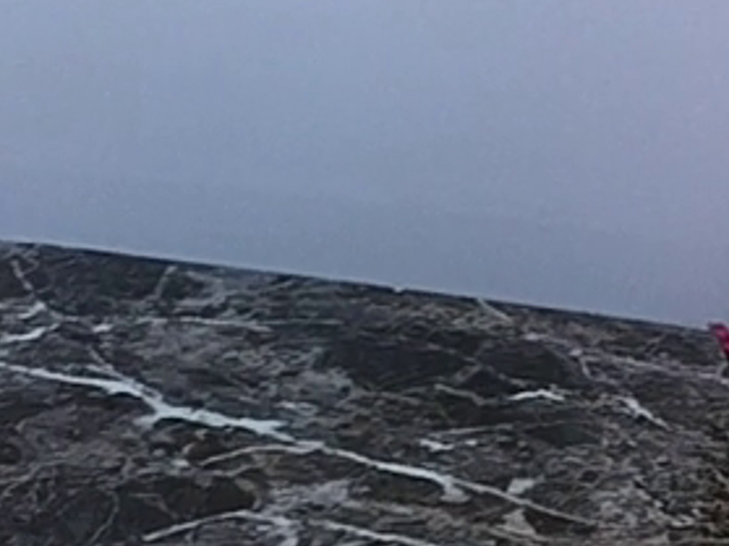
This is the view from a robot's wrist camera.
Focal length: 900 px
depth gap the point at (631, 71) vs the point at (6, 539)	17.2 centimetres
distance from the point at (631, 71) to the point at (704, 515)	24.8 centimetres
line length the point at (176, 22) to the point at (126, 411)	23.0 centimetres
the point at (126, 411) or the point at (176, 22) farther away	the point at (176, 22)
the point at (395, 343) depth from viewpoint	45.3 centimetres
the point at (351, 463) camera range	36.2 centimetres
